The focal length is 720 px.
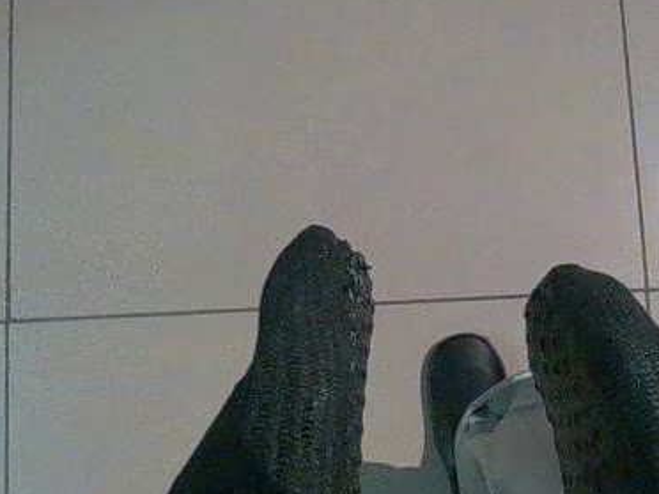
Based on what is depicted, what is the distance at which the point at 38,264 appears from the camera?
66.3 centimetres

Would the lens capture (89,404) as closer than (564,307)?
No

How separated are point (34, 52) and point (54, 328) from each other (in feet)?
0.832

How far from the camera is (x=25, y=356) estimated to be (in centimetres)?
65.1

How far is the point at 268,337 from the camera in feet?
0.252

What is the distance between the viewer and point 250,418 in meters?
0.067

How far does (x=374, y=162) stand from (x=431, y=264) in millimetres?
103

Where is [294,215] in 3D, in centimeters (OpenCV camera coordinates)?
(-2.9, -2.7, 63.5)

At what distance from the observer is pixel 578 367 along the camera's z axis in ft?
0.263

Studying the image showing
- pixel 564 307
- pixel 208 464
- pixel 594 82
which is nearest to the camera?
pixel 208 464

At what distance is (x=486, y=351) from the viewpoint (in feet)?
1.967

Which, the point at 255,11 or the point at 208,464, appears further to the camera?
the point at 255,11

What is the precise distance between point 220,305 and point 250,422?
57.4 cm

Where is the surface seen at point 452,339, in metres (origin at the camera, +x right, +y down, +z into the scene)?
(0.105, 0.078, 0.606)

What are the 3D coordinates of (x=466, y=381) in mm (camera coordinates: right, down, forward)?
(114, 111, 588)

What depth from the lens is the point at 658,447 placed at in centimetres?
6.3

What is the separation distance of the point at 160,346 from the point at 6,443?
0.159m

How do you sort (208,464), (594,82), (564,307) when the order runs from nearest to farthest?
(208,464), (564,307), (594,82)

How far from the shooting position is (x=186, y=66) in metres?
0.663

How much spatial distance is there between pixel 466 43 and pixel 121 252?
0.356 metres

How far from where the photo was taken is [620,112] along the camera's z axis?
24.17 inches
